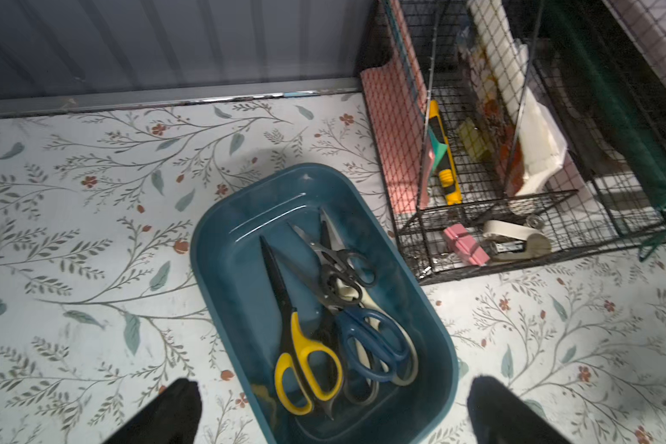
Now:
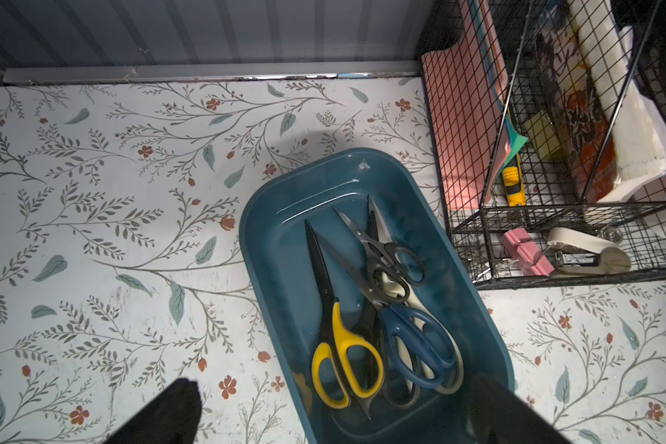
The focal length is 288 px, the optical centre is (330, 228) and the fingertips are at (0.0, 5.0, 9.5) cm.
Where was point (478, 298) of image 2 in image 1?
[422, 293]
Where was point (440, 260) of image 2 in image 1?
[388, 261]
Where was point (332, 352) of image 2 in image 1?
[293, 361]
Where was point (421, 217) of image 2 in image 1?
[367, 223]
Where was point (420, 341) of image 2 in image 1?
[374, 339]
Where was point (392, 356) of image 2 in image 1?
[349, 357]
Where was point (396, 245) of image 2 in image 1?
[348, 251]
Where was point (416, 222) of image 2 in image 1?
[364, 228]
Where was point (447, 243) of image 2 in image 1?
[391, 245]
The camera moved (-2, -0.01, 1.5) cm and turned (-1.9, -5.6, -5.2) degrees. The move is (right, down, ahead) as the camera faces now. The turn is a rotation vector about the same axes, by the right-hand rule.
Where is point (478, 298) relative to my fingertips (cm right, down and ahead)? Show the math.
In image 1: (422, 293)
Lens distortion: small
With the camera's turn undone = (422, 293) rotated by (1.9, 5.6, 5.2) degrees = (447, 295)
Parallax in x = 447 − 478 = -31 px
Pixels from centre = 447 − 330 = 117 px
Depth = (focal length × move right − pixels from centre × move ahead) / parallax = (288 × (-2) − 117 × 1.5) / (-31) = (-576 − 175.5) / (-31) = -751.5 / (-31) = 24.2 cm
Right of the camera ≈ 12.4 cm
Down from the camera ≈ 5.5 cm
From the fingertips = (right, down, depth) − fingertips = (12.4, 5.5, 24.2) − (0.0, 5.0, 9.5) = (12.4, 0.5, 14.7) cm
Would the fingertips close on that exact spot? no
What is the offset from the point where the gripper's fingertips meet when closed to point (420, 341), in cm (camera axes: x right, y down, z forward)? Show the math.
In image 1: (374, 339)
Lens distortion: small
With the camera's turn undone = (374, 339) rotated by (1.9, 5.6, 5.2) degrees = (393, 335)
Parallax in x = 393 − 420 = -27 px
Pixels from centre = 393 − 330 = 63 px
Depth = (focal length × move right − pixels from centre × move ahead) / parallax = (288 × (-2) − 63 × 1.5) / (-27) = (-576 − 94.5) / (-27) = -670.5 / (-27) = 24.8 cm
Right of the camera ≈ 7.7 cm
Down from the camera ≈ 9.1 cm
From the fingertips = (right, down, depth) − fingertips = (7.7, 9.1, 24.8) − (0.0, 5.0, 9.5) = (7.7, 4.1, 15.3) cm
Would the fingertips close on that exact spot? no
